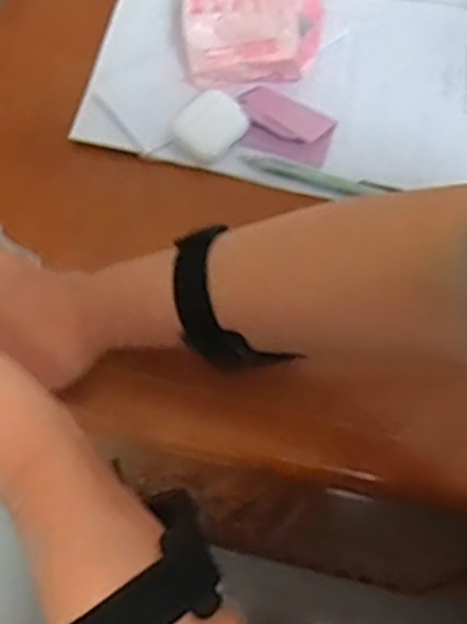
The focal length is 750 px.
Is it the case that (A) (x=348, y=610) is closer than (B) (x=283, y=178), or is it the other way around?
(B) (x=283, y=178)

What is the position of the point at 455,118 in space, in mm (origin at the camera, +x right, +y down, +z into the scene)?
(176, -155, 598)

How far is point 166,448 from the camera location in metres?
0.496

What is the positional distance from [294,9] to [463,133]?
165mm

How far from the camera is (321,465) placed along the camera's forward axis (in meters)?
0.502

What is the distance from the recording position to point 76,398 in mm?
485

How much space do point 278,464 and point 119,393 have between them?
11.2cm

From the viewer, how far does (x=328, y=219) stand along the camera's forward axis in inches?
13.96

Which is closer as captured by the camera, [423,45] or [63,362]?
[63,362]

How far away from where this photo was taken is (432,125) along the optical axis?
23.40 inches

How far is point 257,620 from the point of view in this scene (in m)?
0.964

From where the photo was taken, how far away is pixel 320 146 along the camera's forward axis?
0.565 m

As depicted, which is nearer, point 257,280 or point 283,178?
point 257,280

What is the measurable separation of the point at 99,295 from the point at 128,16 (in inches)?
11.39

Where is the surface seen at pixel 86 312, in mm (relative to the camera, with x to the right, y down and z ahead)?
(-88, 0, 442)

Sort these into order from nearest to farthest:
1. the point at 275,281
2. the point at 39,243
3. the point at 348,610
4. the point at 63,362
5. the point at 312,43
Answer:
the point at 275,281, the point at 63,362, the point at 39,243, the point at 312,43, the point at 348,610

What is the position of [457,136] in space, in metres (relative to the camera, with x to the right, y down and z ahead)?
(0.174, -0.139, 0.592)

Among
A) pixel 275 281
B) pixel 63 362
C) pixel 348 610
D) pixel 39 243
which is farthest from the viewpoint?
pixel 348 610

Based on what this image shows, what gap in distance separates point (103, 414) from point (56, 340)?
7.4 centimetres

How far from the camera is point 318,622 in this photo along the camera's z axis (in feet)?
3.156

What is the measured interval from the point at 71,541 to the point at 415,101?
0.451 meters

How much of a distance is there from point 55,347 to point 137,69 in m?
0.259

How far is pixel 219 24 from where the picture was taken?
1.789 feet
